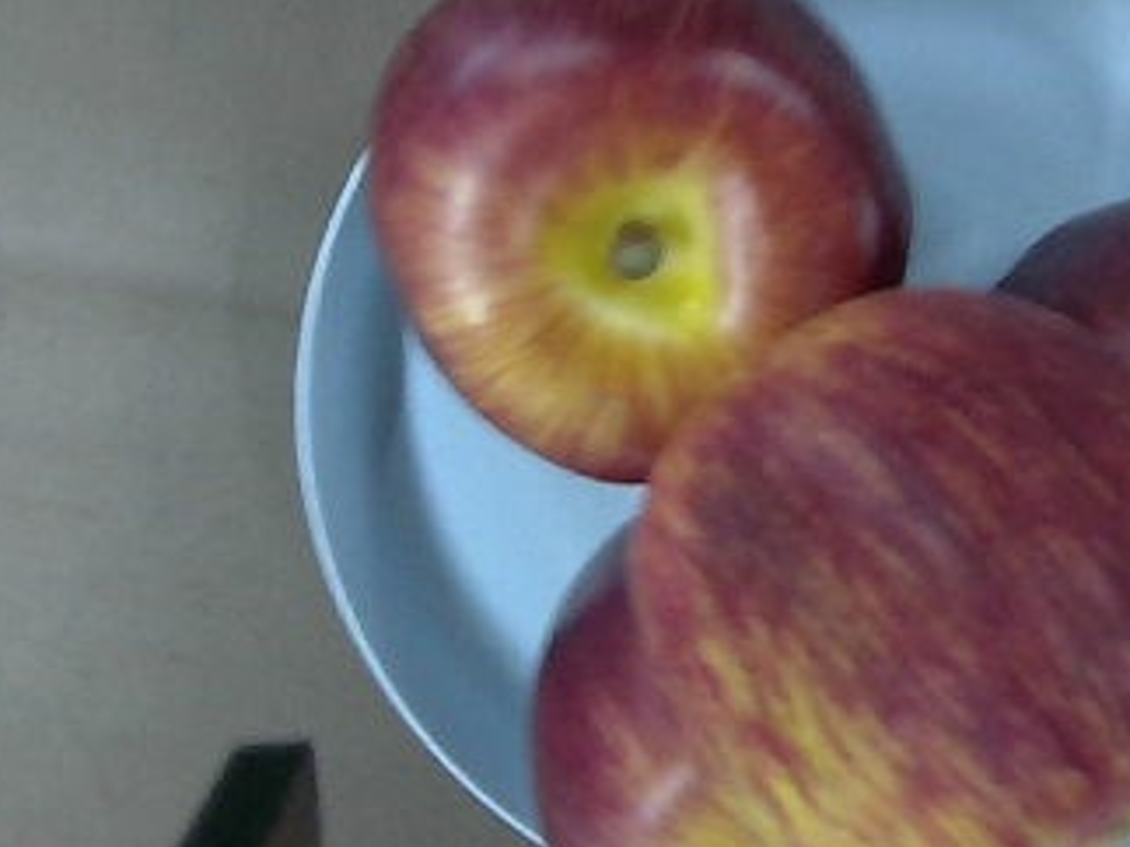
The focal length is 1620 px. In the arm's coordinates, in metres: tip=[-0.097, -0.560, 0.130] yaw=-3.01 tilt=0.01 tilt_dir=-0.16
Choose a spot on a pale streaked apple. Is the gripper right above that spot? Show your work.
Pale streaked apple: pixel (956, 579)
Where the gripper would land: (801, 732)
Error right in the picture: about 0.016 m
Error up in the picture: about 0.018 m
Picture right, in the arm's axes = (cos(yaw), sin(yaw)) = (cos(-3.01), sin(-3.01)) = (-0.991, -0.131)
Picture up, in the arm's axes = (-sin(yaw), cos(yaw)) = (0.131, -0.991)
Move = error right * picture right + error up * picture up = 0.016 * (-0.991, -0.131) + 0.018 * (0.131, -0.991) = (-0.013, -0.020) m
Goal = tip + move = (-0.097, -0.560) + (-0.013, -0.020) = (-0.110, -0.580) m
Length of the move = sqrt((-0.013)^2 + (-0.020)^2) = 0.024 m
Lined up (within 0.02 m)? 0.024 >= 0.02, so no
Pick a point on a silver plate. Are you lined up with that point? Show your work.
Silver plate: pixel (1100, 19)
Where the gripper would land: (801, 732)
Error right in the picture: about 0.054 m
Error up in the picture: about 0.075 m
Picture right, in the arm's axes = (cos(yaw), sin(yaw)) = (cos(-3.01), sin(-3.01)) = (-0.991, -0.131)
Picture up, in the arm's axes = (-sin(yaw), cos(yaw)) = (0.131, -0.991)
Move = error right * picture right + error up * picture up = 0.054 * (-0.991, -0.131) + 0.075 * (0.131, -0.991) = (-0.044, -0.081) m
Goal = tip + move = (-0.097, -0.560) + (-0.044, -0.081) = (-0.141, -0.641) m
Length of the move = sqrt((-0.044)^2 + (-0.081)^2) = 0.092 m
Lined up (within 0.02 m)? 0.092 >= 0.02, so no
